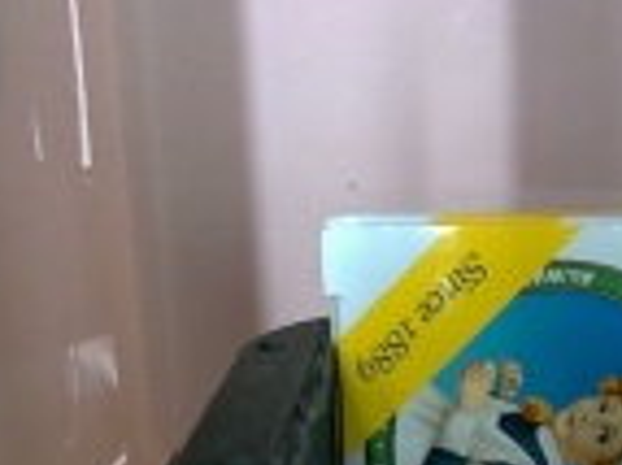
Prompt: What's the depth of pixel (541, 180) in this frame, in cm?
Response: 20.7

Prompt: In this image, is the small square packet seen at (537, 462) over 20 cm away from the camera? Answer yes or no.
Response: No

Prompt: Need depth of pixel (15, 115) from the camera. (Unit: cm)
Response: 21.4

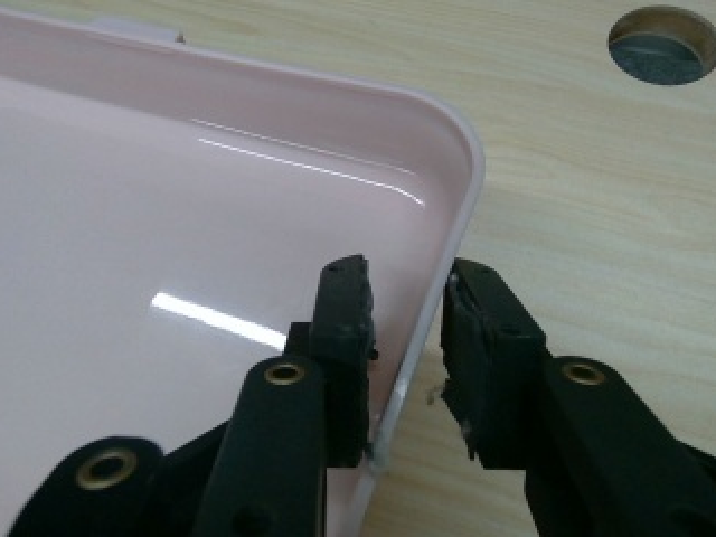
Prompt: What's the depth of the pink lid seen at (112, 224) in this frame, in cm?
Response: 19.0

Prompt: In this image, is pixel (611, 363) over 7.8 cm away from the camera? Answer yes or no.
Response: Yes

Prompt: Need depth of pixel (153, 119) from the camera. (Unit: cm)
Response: 20.2

